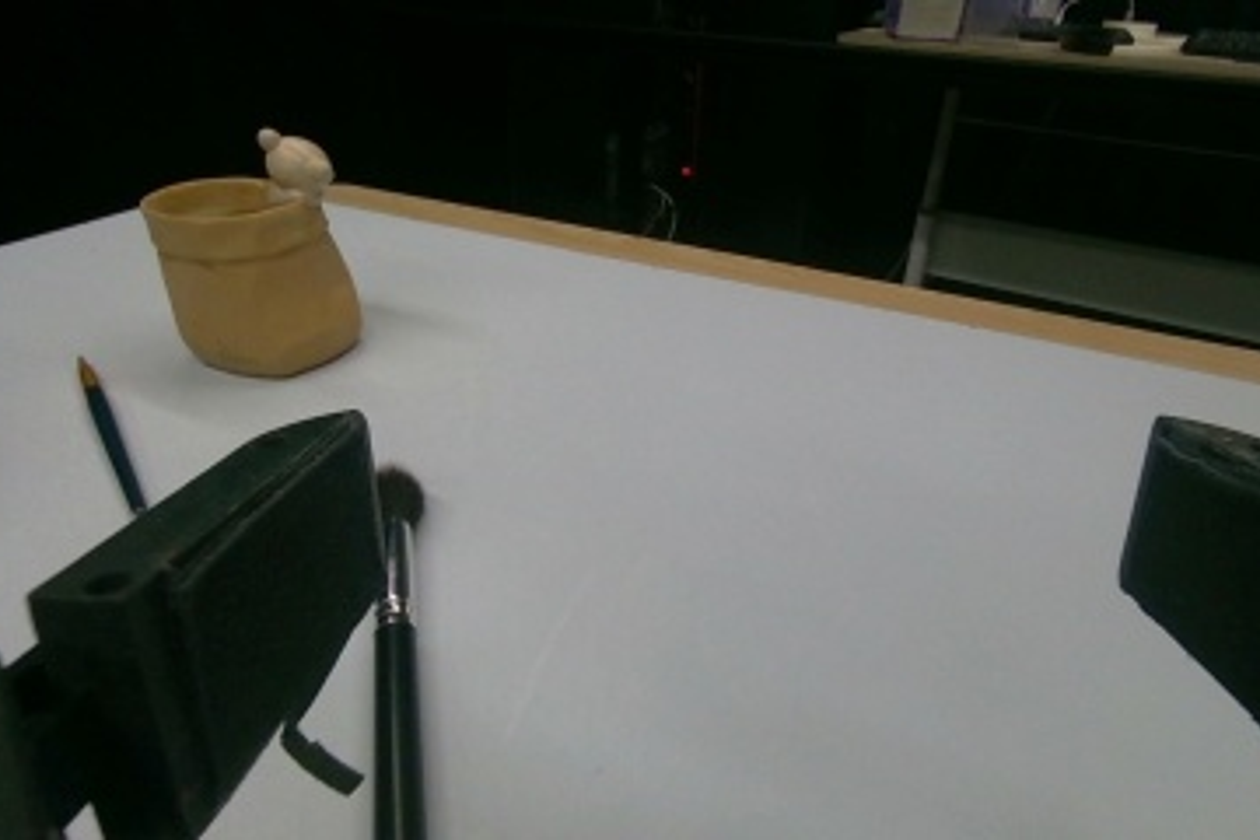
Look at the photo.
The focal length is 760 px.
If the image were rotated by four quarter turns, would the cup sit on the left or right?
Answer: Left.
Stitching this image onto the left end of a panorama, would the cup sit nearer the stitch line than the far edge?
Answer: No.
